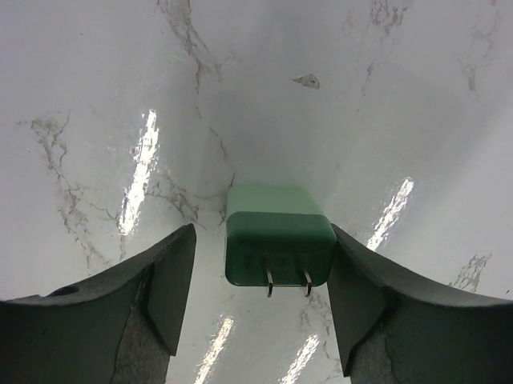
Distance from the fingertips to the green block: 1.5 inches.
